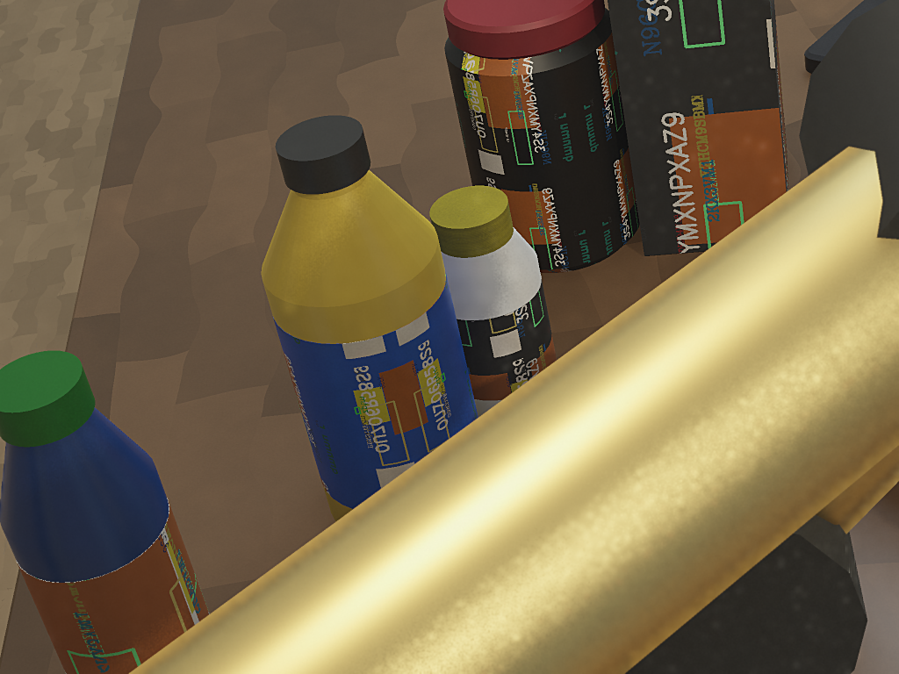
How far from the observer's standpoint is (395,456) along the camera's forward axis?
631 mm

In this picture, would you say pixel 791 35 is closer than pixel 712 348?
No

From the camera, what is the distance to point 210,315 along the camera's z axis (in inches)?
31.71

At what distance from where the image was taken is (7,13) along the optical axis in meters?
2.818

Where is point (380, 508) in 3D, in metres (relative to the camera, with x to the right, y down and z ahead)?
(-0.011, 0.028, 0.290)

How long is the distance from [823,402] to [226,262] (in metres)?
0.567

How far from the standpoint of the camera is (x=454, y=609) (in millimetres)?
274

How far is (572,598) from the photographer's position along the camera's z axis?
28.1cm

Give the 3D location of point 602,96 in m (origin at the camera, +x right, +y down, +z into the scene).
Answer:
(0.064, -0.100, 0.737)

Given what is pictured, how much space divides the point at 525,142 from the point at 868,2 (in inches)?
10.57

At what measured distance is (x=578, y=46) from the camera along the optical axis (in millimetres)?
722

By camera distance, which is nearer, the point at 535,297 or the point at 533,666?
the point at 533,666

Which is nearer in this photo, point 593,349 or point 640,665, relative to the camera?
point 593,349

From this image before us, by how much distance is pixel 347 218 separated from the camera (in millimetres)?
591

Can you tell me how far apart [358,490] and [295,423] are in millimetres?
91

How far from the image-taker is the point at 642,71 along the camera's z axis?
0.724m

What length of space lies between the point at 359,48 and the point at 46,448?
0.526 metres
